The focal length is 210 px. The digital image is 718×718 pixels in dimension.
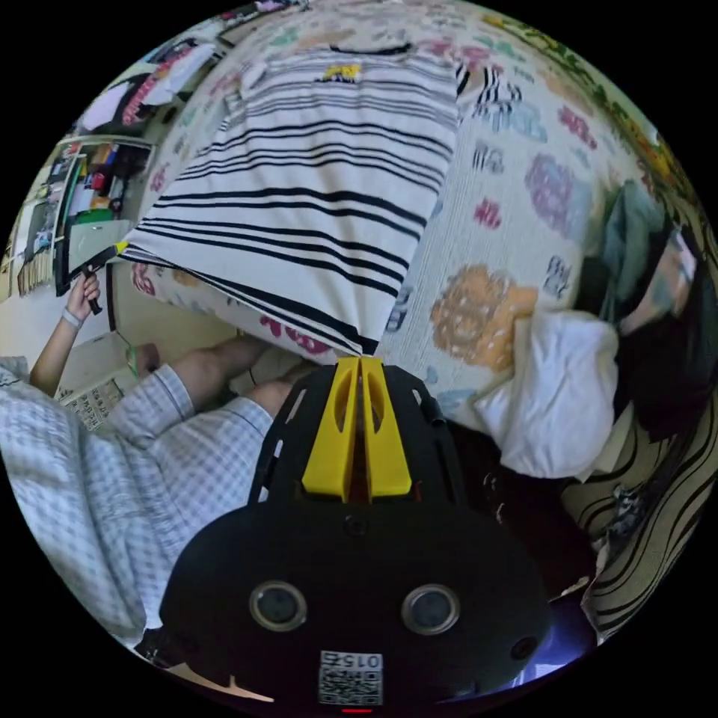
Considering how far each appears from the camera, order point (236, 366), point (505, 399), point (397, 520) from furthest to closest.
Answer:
point (236, 366)
point (505, 399)
point (397, 520)

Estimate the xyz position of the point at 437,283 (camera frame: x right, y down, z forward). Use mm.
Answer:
(128, -125, 302)

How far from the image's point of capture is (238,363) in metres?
0.57

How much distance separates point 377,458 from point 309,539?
0.112ft

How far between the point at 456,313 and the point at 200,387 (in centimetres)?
57.2

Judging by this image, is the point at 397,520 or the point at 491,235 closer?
the point at 397,520

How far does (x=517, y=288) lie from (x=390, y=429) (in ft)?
1.14

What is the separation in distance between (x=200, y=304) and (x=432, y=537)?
2.030 ft

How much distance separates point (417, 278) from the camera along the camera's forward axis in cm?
30.8

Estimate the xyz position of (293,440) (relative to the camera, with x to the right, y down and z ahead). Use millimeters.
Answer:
(-23, 28, 72)

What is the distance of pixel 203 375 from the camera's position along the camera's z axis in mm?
448

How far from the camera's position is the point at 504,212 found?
230 millimetres

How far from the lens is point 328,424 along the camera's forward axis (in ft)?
0.26

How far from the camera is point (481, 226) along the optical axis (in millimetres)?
250

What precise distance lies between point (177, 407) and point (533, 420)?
71.4cm

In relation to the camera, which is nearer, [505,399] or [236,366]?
[505,399]

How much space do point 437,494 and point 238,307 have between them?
0.48 metres

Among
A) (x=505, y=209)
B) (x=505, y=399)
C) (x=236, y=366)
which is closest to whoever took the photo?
(x=505, y=209)

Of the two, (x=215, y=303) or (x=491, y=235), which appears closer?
(x=491, y=235)

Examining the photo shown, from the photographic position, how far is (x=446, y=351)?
337 mm

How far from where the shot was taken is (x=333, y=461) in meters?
0.07

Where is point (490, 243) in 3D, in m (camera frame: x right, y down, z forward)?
(0.209, -0.186, 0.256)

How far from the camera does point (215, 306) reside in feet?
1.41
